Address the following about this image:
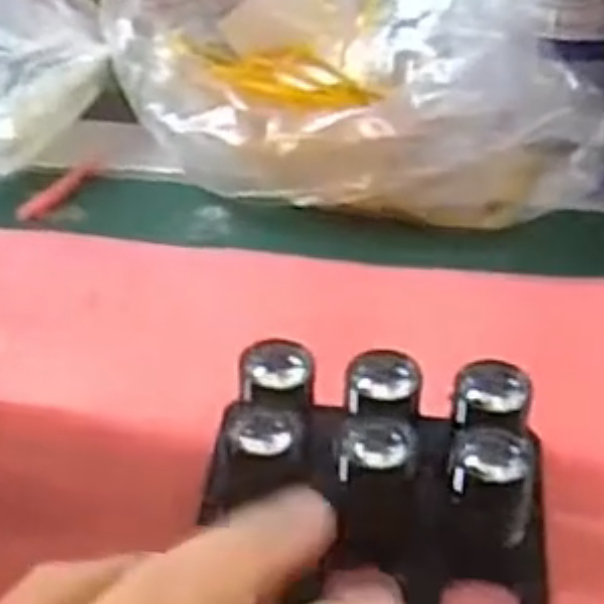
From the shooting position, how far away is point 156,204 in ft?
1.59

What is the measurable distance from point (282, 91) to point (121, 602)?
0.29m

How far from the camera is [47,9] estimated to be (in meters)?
0.51

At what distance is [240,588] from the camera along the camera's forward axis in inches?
8.33

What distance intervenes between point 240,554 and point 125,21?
1.003 ft

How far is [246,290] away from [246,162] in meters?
0.06

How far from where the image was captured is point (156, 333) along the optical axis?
0.41 meters

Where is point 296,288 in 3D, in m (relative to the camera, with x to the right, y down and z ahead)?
(-0.002, -0.005, 0.432)

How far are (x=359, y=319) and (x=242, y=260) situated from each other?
0.192 ft

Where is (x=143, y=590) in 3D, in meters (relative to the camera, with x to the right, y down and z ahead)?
(-0.028, 0.051, 0.204)

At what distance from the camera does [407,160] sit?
0.44 meters

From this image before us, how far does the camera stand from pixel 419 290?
432mm

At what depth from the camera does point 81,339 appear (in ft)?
1.30

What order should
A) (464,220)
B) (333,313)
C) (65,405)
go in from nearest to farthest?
1. (65,405)
2. (333,313)
3. (464,220)

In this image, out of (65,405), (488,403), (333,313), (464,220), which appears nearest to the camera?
(488,403)

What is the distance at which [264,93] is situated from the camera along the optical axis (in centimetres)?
45.4

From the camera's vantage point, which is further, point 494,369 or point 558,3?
point 558,3

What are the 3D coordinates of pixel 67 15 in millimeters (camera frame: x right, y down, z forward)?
(-105, -129, 511)

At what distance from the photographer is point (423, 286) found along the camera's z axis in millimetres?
434

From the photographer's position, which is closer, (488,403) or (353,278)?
(488,403)

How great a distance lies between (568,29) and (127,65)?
0.19m

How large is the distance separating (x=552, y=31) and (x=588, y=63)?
0.02 m

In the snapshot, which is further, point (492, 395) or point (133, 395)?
point (133, 395)
